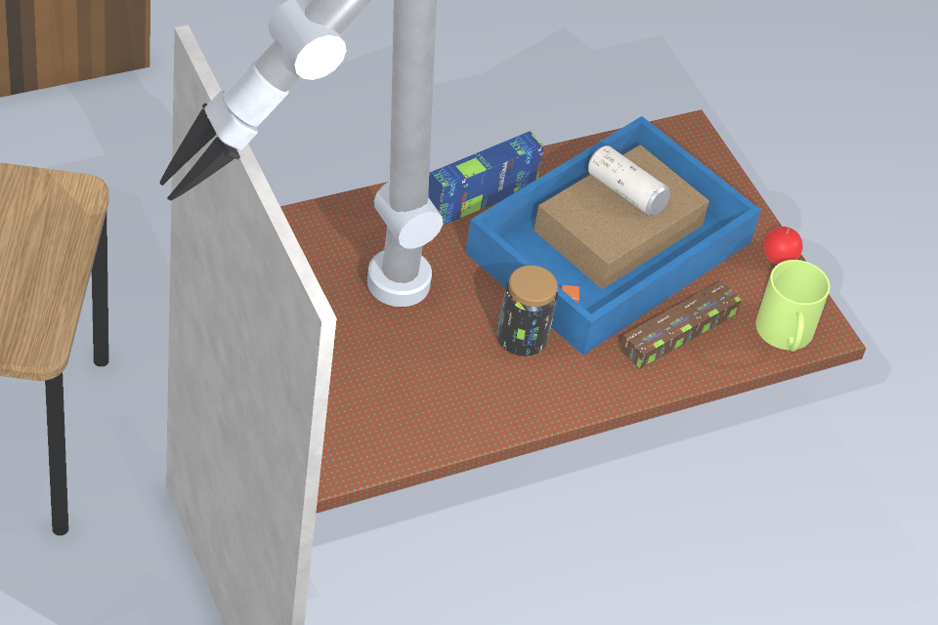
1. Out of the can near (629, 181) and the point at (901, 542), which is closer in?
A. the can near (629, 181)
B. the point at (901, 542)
A.
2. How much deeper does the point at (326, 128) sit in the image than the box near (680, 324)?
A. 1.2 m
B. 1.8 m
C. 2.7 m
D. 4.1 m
A.
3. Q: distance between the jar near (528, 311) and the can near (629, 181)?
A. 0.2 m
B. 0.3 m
B.
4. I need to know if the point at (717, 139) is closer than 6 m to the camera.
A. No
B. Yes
B.
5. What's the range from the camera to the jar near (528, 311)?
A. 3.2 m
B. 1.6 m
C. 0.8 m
A.
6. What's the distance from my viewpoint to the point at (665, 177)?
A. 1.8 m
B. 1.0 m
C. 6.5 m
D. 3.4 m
D.
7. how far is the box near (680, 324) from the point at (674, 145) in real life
0.3 m
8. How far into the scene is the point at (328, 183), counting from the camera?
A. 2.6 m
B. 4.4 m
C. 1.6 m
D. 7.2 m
B.
